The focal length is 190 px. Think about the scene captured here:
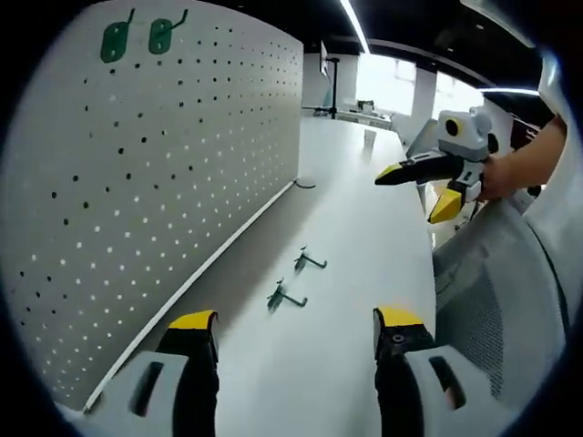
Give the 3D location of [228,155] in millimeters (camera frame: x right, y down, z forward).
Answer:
(-93, -95, 249)

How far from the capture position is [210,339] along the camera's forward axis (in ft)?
0.246

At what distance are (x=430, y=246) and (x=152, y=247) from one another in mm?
463

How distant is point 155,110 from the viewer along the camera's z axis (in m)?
0.125

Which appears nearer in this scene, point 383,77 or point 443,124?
point 443,124

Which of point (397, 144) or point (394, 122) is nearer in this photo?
point (397, 144)

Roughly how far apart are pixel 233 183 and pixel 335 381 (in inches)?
11.73

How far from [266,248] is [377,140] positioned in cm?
107.8

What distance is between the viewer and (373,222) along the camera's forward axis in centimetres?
37.9

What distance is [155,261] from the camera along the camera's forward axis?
17.9 centimetres

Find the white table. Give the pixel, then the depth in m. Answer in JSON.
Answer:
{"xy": [355, 228], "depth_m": 0.361}

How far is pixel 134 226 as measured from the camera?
14.5cm

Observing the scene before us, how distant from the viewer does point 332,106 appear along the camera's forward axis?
6.034ft

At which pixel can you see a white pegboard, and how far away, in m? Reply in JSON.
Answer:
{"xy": [165, 173], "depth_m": 0.165}

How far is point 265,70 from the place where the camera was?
24.1cm

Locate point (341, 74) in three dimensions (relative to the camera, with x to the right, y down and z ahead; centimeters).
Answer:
(124.7, -392.8, 387.6)

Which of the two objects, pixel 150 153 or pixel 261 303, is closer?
pixel 150 153

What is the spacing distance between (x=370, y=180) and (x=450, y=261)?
34.8 centimetres

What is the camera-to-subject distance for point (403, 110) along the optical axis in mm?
4043
